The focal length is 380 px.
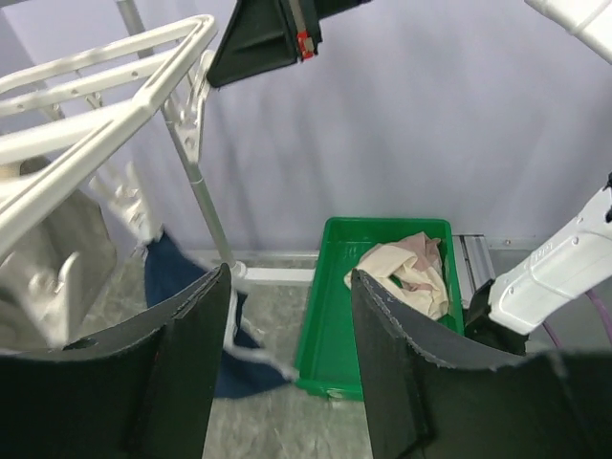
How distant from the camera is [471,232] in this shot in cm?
77.0

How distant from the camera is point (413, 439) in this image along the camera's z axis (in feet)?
0.224

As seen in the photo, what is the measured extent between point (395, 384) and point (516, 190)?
2.393 feet

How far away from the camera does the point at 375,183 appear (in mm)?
723

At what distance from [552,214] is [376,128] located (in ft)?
1.278

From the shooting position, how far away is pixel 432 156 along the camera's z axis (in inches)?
26.29

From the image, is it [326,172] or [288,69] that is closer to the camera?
[288,69]

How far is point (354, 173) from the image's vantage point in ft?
2.344

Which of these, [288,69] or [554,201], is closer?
[288,69]

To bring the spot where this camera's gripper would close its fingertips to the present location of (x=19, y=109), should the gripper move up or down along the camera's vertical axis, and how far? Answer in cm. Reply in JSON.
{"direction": "up", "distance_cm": 14.0}

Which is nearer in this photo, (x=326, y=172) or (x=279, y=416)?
(x=279, y=416)

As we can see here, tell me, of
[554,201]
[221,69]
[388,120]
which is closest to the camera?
[221,69]

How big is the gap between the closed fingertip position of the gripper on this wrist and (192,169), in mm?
481

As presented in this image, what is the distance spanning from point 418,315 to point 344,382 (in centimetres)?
53.2

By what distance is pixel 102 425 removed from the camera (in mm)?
61

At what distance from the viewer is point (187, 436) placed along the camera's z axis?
0.098 meters

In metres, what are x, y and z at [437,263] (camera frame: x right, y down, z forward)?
(0.251, 0.060, 0.707)

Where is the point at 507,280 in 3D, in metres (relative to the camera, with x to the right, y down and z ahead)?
(0.250, 0.060, 0.458)

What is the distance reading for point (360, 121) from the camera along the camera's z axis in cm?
64.3

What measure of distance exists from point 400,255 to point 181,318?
0.642 metres

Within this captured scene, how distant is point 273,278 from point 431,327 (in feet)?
2.195

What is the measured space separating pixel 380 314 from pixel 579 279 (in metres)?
0.386

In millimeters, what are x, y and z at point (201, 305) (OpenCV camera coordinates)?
(-30, 21, 109)

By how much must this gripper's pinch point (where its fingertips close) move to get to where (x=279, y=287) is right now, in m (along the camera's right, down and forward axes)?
(-0.044, 0.093, 0.600)

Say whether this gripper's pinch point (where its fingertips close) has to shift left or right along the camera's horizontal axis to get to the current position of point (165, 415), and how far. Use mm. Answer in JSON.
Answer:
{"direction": "left", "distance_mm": 25}

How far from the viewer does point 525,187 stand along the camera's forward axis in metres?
0.685

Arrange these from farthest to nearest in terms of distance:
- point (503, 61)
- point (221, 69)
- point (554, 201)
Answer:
point (554, 201)
point (503, 61)
point (221, 69)
